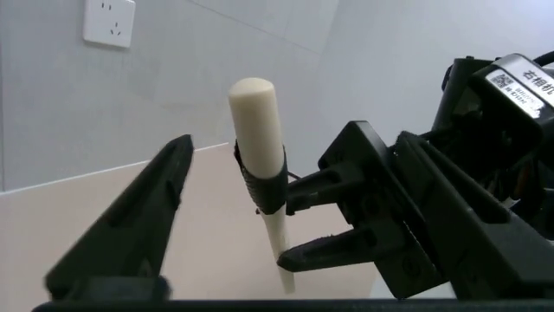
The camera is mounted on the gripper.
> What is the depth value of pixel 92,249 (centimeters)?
7.3 cm
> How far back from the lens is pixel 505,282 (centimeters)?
6.8 cm
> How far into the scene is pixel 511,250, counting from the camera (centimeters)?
7.1 cm
